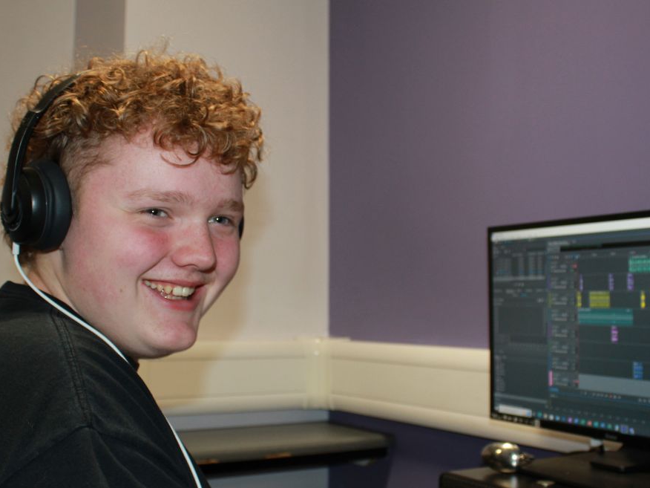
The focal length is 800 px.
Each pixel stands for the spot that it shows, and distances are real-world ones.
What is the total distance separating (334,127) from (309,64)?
0.78 ft

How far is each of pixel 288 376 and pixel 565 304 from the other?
1.19 m

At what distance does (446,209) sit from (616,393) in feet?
3.00

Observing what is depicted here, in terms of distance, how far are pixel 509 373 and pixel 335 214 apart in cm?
117

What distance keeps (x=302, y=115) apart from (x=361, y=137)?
0.24m

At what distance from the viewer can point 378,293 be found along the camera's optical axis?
2.53m

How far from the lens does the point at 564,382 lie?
1.57 m

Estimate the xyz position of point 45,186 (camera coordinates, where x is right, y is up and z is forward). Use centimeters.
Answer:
(-31, 6, 88)

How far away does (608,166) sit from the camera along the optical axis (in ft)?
6.04

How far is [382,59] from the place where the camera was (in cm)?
258

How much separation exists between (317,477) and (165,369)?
2.35 feet

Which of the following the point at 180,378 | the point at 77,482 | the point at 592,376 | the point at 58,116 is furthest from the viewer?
the point at 180,378

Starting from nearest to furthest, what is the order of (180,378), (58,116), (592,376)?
1. (58,116)
2. (592,376)
3. (180,378)

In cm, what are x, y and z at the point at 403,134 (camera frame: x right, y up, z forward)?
(24, 34, 247)

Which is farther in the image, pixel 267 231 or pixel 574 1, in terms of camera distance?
pixel 267 231

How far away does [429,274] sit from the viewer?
7.65 ft

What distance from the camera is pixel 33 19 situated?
2.42m

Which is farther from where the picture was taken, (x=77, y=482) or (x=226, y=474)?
(x=226, y=474)

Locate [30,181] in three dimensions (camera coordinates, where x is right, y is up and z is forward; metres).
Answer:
(-0.33, 0.07, 0.90)

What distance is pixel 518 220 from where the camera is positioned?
80.8 inches

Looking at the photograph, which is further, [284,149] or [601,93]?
[284,149]

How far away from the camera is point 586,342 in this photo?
1.54m

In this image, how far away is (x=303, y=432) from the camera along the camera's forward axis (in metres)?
2.40
